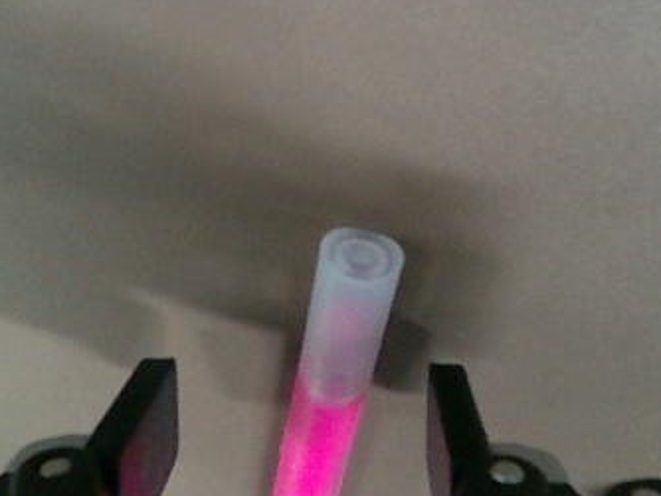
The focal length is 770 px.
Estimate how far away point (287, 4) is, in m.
0.122
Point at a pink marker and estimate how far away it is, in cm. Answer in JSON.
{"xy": [357, 263], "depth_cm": 14.2}
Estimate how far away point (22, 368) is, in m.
0.177
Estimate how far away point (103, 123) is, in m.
0.137
